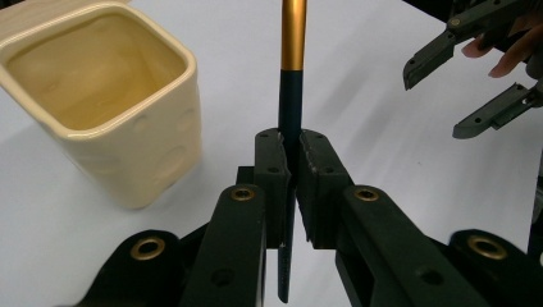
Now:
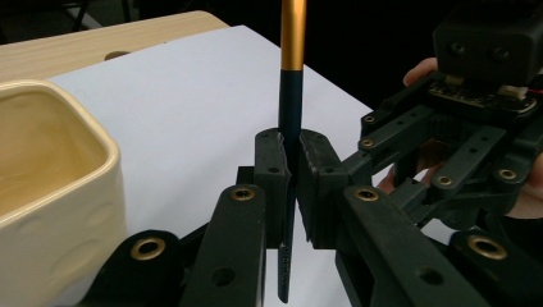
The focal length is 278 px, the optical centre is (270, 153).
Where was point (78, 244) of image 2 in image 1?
[172, 149]
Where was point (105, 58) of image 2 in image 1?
out of view
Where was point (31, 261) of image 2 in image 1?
[143, 159]
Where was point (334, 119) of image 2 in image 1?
[386, 29]
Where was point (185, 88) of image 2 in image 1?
[227, 11]
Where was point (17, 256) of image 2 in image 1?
[134, 152]
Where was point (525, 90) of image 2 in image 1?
out of view
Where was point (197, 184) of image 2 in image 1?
[255, 103]
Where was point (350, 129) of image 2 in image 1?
[403, 38]
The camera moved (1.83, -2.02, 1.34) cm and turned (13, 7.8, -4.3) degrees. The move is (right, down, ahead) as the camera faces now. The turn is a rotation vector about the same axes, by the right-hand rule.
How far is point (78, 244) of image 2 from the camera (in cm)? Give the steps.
Match in image 1: (172, 149)
Lens distortion: small
With the camera's turn undone = (172, 149) rotated by (-13, -7.8, 4.3) degrees = (122, 205)
Disparity in x = 122 - 78 = 44 px
Pixels from centre = 122 - 270 = -148 px
Depth = (focal length · move right - pixels from centre · move ahead) / disparity = (278 · 1.83 - (-148) · 1.34) / 44 = (508.74 - (-198.32)) / 44 = 707.06 / 44 = 16.1 cm
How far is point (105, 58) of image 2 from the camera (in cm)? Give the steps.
Match in image 1: out of view, so can't triangulate
Depth ≈ 38.0 cm
